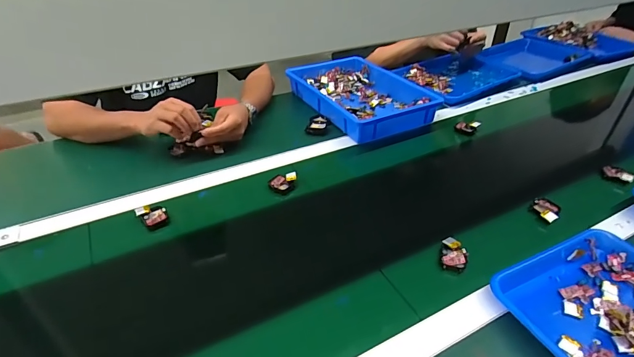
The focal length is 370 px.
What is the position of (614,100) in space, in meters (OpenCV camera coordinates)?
(1.161, -0.304, 1.443)

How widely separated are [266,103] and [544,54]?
3.541 ft

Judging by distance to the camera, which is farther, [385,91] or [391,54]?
[391,54]

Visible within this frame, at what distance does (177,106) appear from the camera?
70.6 cm

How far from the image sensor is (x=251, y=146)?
0.798 meters

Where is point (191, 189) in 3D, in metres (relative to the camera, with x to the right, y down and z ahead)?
(-0.231, 0.021, 0.680)

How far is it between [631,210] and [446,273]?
358 millimetres

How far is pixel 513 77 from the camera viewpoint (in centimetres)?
109.0

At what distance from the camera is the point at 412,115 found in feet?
2.740

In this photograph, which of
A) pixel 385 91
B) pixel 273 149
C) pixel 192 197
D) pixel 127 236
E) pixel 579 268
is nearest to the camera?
pixel 579 268

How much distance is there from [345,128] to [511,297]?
0.484 m

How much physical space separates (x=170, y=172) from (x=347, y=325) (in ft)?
1.609

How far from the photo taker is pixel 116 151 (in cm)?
79.3

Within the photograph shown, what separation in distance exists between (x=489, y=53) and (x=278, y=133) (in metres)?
1.028

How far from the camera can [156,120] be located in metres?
0.707

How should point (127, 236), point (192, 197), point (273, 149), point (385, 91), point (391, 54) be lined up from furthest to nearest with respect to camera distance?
point (391, 54), point (385, 91), point (273, 149), point (192, 197), point (127, 236)

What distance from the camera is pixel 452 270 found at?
1.762 feet

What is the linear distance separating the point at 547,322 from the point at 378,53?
908mm

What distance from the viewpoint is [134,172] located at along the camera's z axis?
2.444ft

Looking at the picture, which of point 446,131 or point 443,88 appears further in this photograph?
point 443,88

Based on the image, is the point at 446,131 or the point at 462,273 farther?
the point at 446,131

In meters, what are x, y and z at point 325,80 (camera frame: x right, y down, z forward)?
(0.025, -0.271, 1.024)

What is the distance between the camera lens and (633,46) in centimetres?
128.3
